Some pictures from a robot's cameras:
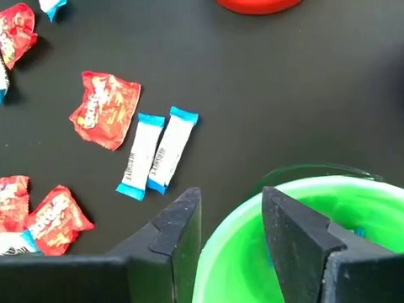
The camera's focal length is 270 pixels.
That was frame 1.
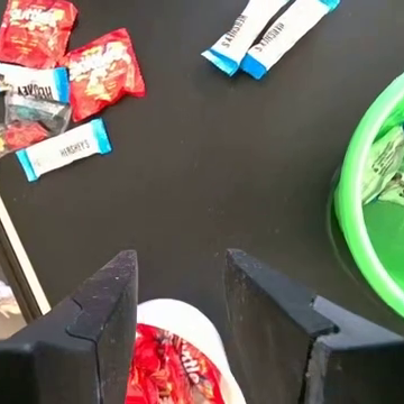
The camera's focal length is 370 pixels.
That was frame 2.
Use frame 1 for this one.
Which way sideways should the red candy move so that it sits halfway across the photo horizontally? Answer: Right
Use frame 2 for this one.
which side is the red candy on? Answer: Left
